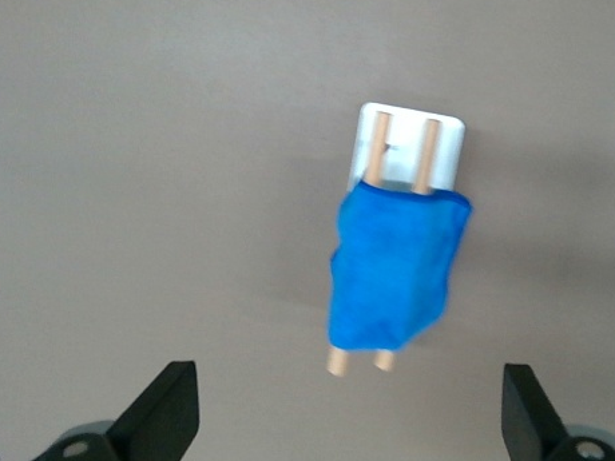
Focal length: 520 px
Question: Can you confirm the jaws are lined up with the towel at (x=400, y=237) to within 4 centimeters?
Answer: Yes.

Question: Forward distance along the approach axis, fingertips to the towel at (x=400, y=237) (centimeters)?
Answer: About 28.9 centimeters.

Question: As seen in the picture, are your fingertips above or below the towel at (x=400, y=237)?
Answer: Below.

